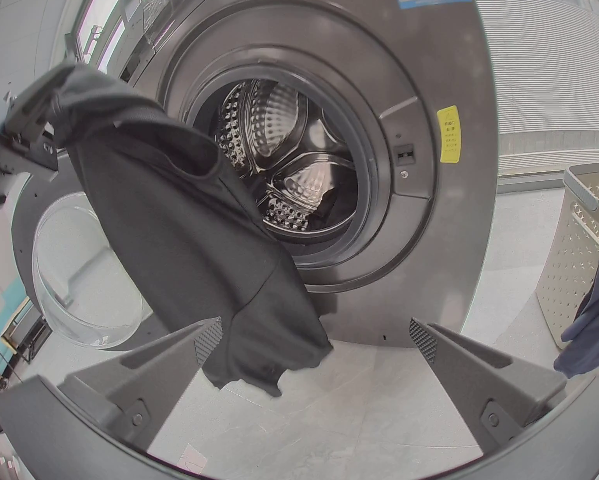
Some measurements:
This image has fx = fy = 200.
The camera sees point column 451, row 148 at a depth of 5.9 in.
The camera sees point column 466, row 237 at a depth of 7.9 in.
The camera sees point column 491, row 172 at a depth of 5.7 in.
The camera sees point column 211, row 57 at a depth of 7.2 in.
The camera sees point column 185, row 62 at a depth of 7.7 in.
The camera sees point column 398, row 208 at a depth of 8.7 in.
